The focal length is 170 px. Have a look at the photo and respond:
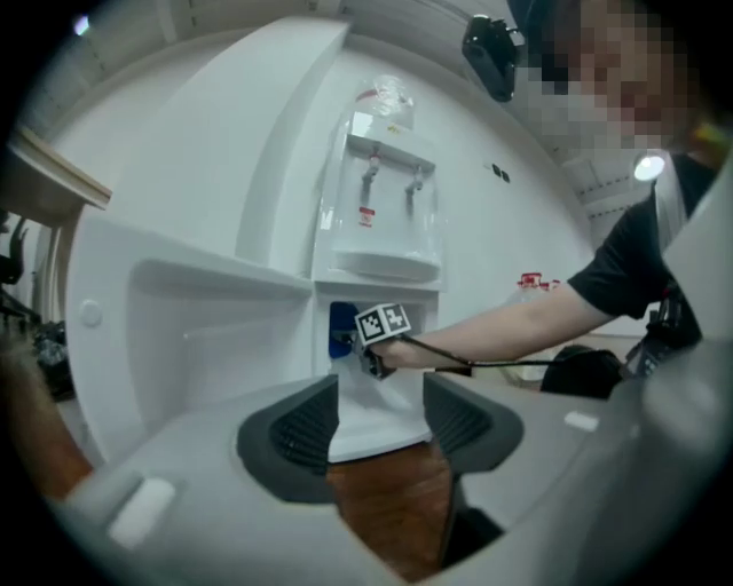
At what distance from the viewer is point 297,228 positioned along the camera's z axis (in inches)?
21.32

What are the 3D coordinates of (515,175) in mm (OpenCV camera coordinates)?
(1232, -992, 1036)

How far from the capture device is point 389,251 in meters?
0.361

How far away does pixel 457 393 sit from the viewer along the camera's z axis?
6.6cm

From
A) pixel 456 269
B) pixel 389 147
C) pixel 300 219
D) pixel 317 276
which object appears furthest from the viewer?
pixel 456 269

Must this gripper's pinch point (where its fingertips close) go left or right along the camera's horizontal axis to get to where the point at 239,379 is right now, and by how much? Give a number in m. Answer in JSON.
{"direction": "left", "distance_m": 0.161}

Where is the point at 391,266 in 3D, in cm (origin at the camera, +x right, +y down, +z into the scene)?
(3.8, -4.8, 30.7)

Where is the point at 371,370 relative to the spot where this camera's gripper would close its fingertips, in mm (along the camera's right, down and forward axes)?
(-5, 115, 244)

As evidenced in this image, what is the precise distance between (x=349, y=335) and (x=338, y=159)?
1.267 ft

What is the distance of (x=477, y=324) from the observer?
270 millimetres

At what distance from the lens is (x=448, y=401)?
0.070 metres

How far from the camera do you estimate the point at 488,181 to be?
888 millimetres

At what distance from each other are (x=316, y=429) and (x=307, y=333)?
0.726 ft

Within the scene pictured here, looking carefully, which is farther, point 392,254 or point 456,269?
point 456,269

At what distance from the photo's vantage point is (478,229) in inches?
31.73

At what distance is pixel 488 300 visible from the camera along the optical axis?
793 mm

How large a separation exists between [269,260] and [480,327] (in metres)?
0.592

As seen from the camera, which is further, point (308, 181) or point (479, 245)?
point (479, 245)

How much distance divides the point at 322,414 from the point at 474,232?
0.989m

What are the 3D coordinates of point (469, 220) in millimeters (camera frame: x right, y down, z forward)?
(512, -376, 790)

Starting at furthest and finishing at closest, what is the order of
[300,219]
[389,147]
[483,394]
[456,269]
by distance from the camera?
[456,269] > [300,219] > [389,147] > [483,394]

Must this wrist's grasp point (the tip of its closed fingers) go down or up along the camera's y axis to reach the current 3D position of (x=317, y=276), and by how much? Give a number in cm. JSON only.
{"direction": "up", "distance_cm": 8.1}

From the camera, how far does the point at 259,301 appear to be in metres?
0.203

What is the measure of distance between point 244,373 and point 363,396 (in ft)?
1.176

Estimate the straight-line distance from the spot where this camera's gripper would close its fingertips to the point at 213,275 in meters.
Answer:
0.151

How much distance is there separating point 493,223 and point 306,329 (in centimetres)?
111.1

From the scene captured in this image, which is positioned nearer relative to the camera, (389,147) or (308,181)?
(389,147)
